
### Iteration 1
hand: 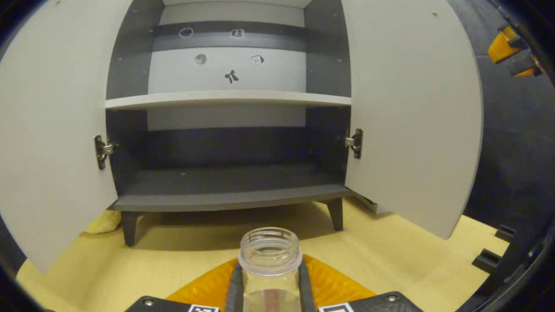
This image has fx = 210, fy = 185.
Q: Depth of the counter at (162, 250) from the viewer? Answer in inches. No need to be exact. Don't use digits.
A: Fourteen inches
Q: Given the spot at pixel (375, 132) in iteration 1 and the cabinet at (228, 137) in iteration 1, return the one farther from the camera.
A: The cabinet at (228, 137) in iteration 1
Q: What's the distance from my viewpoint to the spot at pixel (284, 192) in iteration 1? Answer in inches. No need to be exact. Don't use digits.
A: Fifteen inches

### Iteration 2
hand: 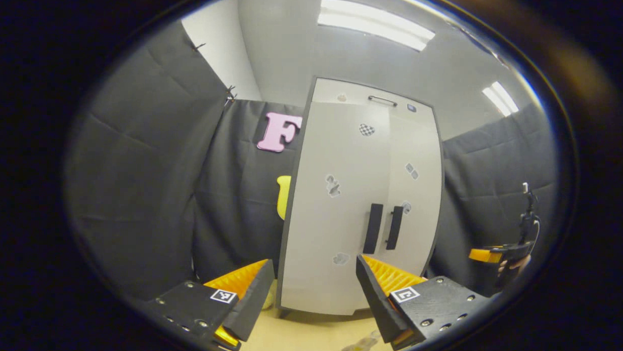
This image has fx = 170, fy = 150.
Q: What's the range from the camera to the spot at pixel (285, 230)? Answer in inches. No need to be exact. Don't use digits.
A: Eighteen inches
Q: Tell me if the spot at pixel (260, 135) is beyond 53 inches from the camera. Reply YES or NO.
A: NO
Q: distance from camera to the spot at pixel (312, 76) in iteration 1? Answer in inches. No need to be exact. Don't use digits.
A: Twenty-three inches
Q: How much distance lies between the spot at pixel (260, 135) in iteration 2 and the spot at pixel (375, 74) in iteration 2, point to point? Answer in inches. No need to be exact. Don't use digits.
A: Seventy-five inches
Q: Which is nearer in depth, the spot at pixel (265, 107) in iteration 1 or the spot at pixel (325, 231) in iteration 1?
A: The spot at pixel (325, 231) in iteration 1
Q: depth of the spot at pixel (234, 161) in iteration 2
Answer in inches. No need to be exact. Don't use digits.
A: Thirty-eight inches
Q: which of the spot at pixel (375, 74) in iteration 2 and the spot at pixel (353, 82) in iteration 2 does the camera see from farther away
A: The spot at pixel (375, 74) in iteration 2
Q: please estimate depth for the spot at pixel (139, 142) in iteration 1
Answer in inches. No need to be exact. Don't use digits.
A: Eighteen inches
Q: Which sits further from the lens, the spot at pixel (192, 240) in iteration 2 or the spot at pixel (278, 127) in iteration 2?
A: The spot at pixel (278, 127) in iteration 2
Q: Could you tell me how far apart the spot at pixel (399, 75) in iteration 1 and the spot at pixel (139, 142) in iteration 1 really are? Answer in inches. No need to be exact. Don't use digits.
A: Twenty-four inches
